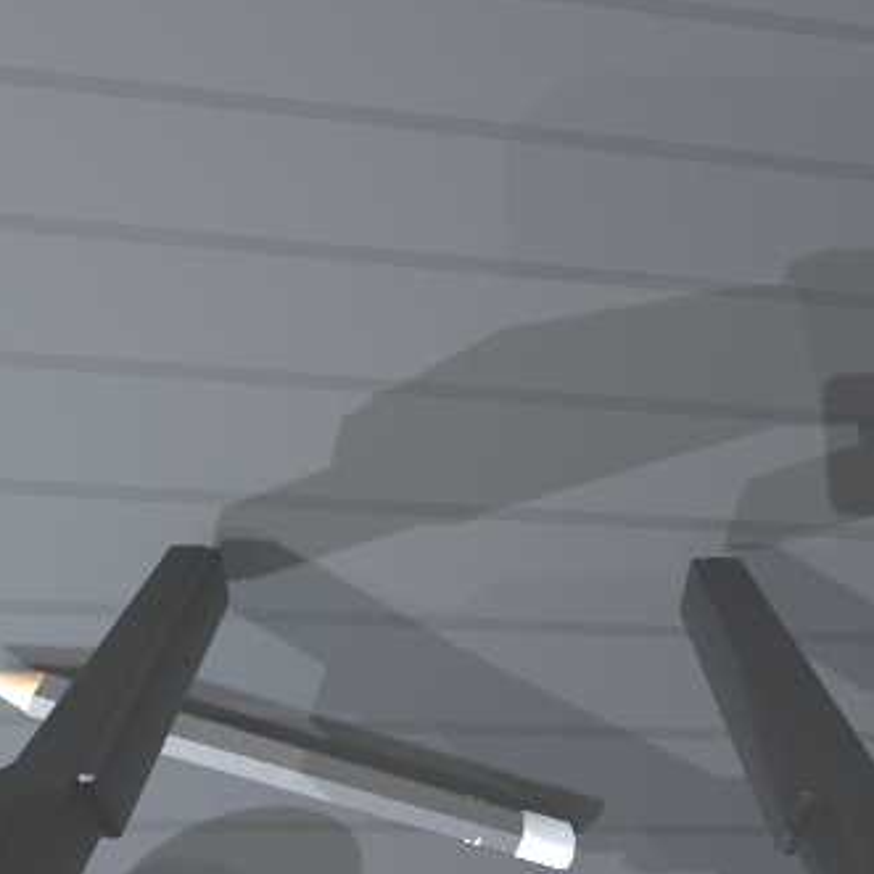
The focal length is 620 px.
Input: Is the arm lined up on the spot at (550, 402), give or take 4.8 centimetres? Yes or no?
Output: yes
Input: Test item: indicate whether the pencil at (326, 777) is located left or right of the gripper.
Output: left
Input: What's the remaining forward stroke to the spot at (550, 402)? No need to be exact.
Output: 2 centimetres
